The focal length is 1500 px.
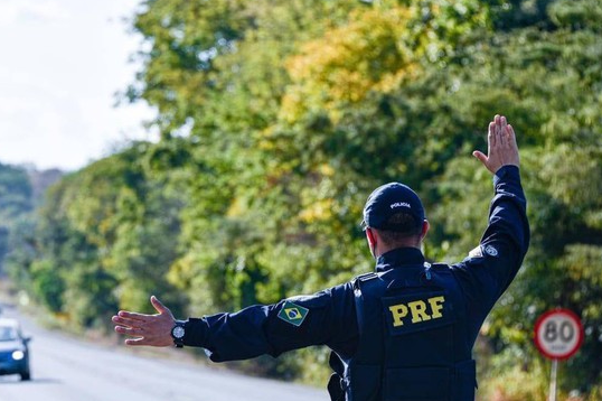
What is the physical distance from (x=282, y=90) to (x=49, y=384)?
15.6 meters

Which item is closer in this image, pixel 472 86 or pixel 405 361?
pixel 405 361

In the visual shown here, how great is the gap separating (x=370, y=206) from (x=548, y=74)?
2208cm

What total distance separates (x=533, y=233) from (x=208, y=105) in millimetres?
24103

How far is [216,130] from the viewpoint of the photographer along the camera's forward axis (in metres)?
47.8

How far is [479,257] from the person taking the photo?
535 cm

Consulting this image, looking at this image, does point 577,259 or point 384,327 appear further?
point 577,259

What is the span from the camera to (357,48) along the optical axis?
34.6 m

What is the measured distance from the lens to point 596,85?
2353 centimetres

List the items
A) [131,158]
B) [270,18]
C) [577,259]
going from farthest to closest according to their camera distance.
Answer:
[131,158] > [270,18] > [577,259]

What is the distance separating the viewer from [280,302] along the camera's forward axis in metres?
5.15

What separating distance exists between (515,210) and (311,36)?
37.1 metres

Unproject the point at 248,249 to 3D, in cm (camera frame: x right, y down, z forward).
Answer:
(-150, 141, 4347)

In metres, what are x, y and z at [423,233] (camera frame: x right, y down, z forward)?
(0.43, 0.12, 5.33)

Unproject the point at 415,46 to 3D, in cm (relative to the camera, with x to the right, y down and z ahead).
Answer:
(257, -345, 3379)

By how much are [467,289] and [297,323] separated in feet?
2.05

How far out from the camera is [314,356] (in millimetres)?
40855

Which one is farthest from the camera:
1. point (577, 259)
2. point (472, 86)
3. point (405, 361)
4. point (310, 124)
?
point (310, 124)

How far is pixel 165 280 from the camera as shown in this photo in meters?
67.0

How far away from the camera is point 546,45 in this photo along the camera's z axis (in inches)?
1093

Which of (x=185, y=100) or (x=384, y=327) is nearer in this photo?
(x=384, y=327)

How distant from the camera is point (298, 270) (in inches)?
1515

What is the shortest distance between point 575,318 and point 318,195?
47.4 ft
